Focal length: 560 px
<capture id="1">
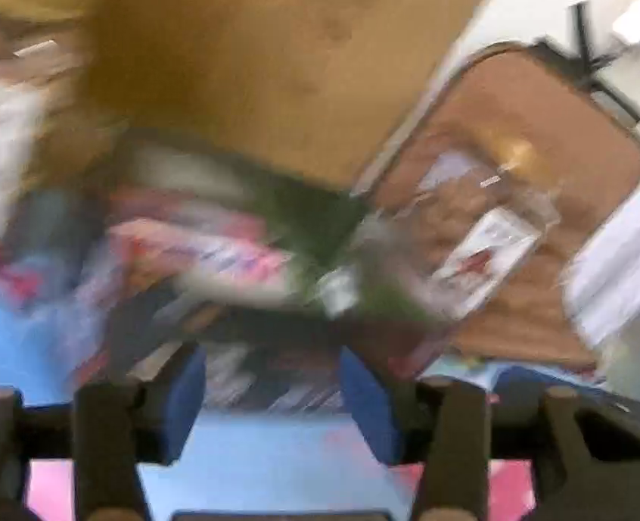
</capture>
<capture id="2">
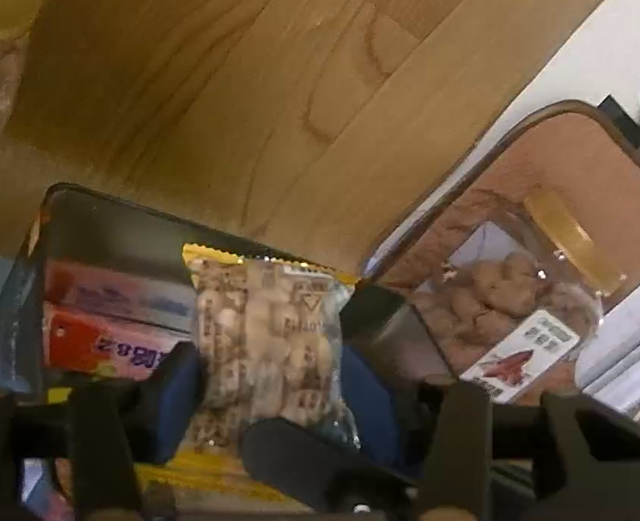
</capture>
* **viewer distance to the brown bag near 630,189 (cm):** 43
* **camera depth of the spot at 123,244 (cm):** 22
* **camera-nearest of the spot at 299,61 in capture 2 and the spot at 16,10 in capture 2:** spot at 16,10 in capture 2
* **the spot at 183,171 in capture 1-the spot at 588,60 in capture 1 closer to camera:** spot at 183,171 in capture 1
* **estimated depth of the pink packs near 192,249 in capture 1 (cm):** 33
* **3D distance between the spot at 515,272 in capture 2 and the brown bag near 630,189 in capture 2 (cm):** 19
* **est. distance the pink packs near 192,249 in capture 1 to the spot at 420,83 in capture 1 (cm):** 24
